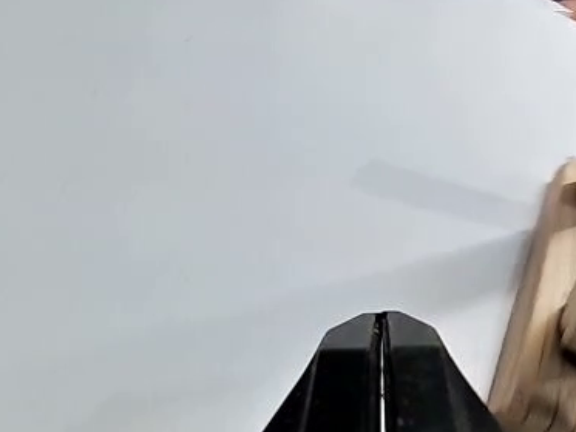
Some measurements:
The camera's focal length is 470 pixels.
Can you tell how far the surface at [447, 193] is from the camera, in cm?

28.4cm

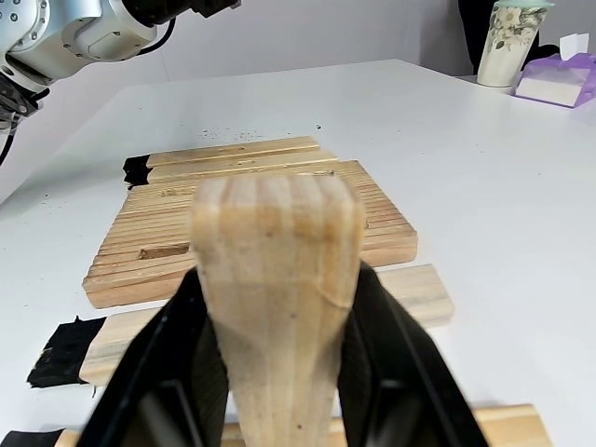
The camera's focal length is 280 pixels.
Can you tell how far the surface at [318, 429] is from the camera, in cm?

8.2cm

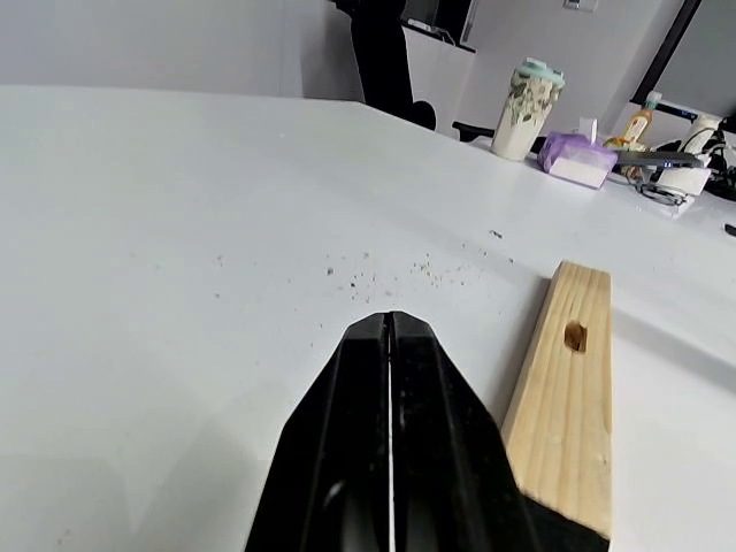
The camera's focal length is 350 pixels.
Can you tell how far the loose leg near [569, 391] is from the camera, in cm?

14.4cm

